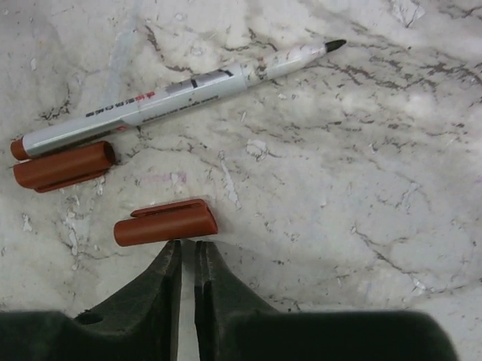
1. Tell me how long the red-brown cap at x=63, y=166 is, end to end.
4.2 cm
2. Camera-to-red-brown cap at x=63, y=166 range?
14.6 cm
